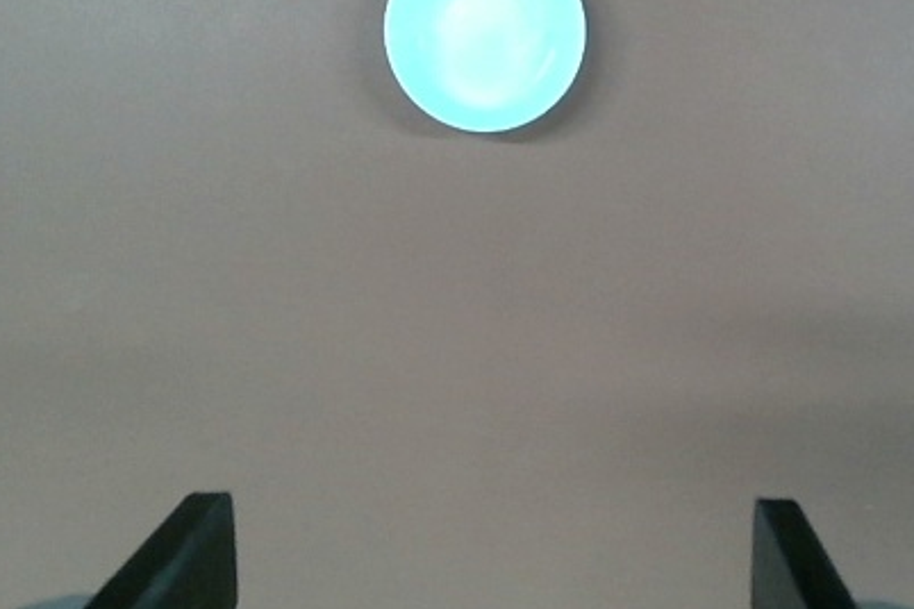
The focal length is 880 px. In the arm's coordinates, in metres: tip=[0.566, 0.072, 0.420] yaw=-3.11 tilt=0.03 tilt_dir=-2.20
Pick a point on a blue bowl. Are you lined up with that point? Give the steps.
Blue bowl: at (485, 30)
Going straight down, the gripper lands at: (524, 232)
Gap right in the picture ≈ -0.023 m
Gap up in the picture ≈ 0.132 m
Picture right, in the arm's axes = (cos(yaw), sin(yaw)) = (cos(-3.11), sin(-3.11)) = (-1.000, -0.032)
Picture up, in the arm's axes = (-sin(yaw), cos(yaw)) = (0.032, -1.000)
Move = gap right × picture right + gap up × picture up = -0.023 × (-1.000, -0.032) + 0.132 × (0.032, -1.000) = (0.027, -0.131) m
New position = tip + move = (0.566, 0.072) + (0.027, -0.131) = (0.593, -0.059) m
Distance to move = √(0.027² + (-0.131)²) = 0.134 m
Lined up (within 0.02 m)? 0.134 ≥ 0.02, so no
